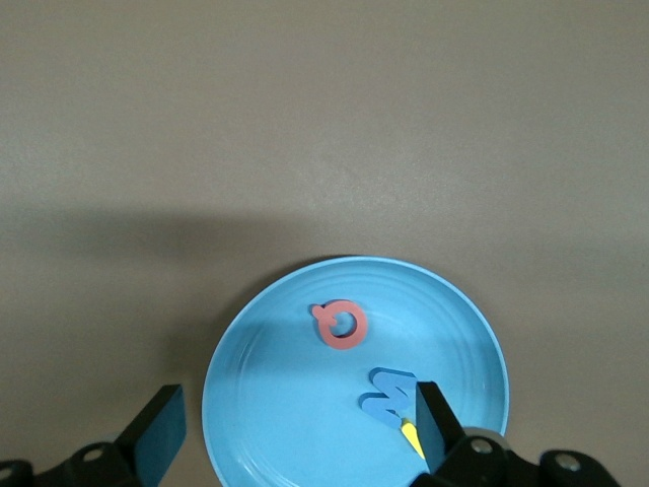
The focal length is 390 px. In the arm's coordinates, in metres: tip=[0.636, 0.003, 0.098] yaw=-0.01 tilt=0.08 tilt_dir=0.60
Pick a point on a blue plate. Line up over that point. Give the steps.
Blue plate: pixel (285, 421)
Where the gripper would land: (299, 326)
Gap right in the picture ≈ -0.009 m
Gap up in the picture ≈ -0.064 m
Picture right, in the arm's axes = (cos(yaw), sin(yaw)) = (cos(-0.01), sin(-0.01)) = (1.000, -0.010)
Picture up, in the arm's axes = (-sin(yaw), cos(yaw)) = (0.010, 1.000)
Move = gap right * picture right + gap up * picture up = -0.009 * (1.000, -0.010) + (-0.064) * (0.010, 1.000) = (-0.010, -0.064) m
Target = tip + move = (0.636, 0.003) + (-0.010, -0.064) = (0.626, -0.061) m
Distance to move = sqrt((-0.010)^2 + (-0.064)^2) = 0.065 m
Lined up to begin with (within 0.02 m)? 0.065 >= 0.02, so no
